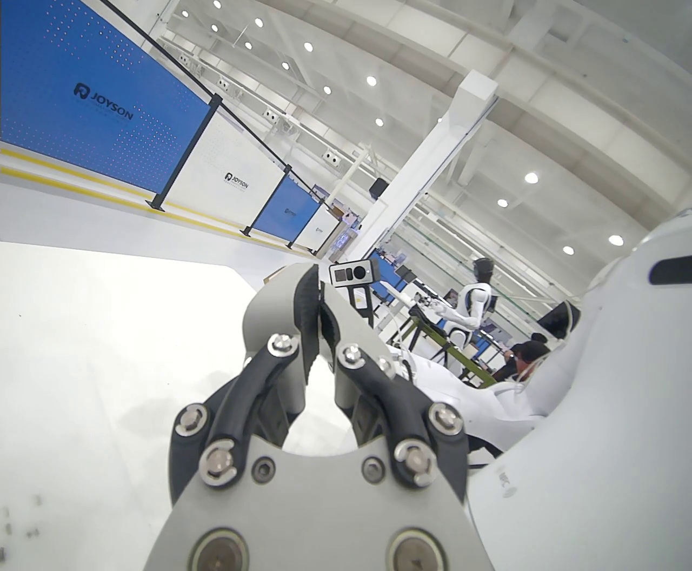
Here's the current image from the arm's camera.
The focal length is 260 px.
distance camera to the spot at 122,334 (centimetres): 38.5
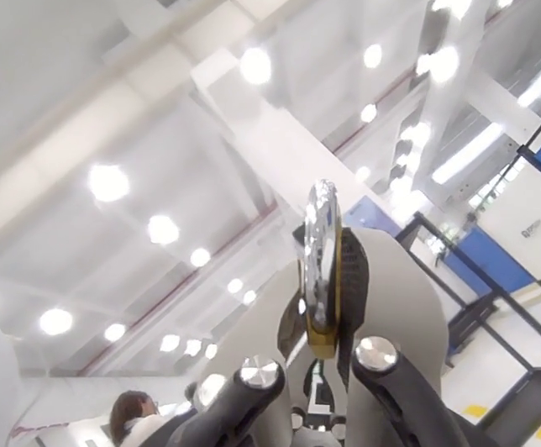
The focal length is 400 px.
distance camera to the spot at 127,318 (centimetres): 579.1
